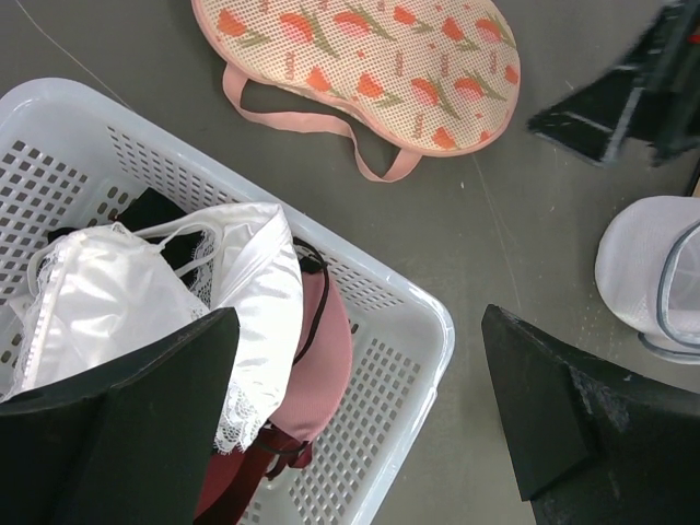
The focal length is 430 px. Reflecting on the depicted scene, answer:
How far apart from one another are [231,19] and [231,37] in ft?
0.047

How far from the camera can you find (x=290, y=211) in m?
0.303

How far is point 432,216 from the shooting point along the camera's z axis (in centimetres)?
44.3

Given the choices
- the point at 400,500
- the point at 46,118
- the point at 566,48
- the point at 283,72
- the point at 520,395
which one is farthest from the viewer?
the point at 566,48

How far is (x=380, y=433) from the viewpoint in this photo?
0.340m

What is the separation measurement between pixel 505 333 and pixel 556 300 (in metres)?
0.401

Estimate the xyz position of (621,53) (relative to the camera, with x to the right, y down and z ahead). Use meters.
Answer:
(0.314, -0.248, 0.498)

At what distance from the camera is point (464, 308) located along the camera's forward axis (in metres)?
0.454

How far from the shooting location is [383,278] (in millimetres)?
319

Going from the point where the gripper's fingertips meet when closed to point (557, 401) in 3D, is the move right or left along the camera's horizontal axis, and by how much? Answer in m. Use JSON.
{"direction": "right", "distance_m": 0.043}

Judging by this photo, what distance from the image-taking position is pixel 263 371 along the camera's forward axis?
25.0 centimetres

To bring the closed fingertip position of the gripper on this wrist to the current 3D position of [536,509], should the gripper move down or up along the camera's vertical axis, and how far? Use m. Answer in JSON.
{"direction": "down", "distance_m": 0.042}

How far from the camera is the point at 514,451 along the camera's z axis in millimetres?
119

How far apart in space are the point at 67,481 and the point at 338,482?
317 millimetres

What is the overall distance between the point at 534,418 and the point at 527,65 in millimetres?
469

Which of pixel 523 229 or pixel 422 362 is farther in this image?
pixel 523 229

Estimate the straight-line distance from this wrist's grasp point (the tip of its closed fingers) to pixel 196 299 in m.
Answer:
0.151

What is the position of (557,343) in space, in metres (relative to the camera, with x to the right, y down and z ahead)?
(0.051, 0.020, 0.107)

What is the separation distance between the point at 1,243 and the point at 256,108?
0.228m

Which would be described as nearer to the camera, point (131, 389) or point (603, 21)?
point (131, 389)

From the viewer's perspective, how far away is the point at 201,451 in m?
0.117

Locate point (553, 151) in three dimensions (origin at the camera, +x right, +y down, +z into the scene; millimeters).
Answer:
(223, -125, 477)

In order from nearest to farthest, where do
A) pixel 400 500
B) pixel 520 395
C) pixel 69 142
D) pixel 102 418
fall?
1. pixel 102 418
2. pixel 520 395
3. pixel 69 142
4. pixel 400 500

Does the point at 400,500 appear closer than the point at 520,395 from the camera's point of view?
No

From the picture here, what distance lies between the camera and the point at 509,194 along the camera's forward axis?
0.465 m

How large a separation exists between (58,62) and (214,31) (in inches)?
5.51

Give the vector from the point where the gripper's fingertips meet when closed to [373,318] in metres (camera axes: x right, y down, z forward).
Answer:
(0.016, 0.034, 0.256)
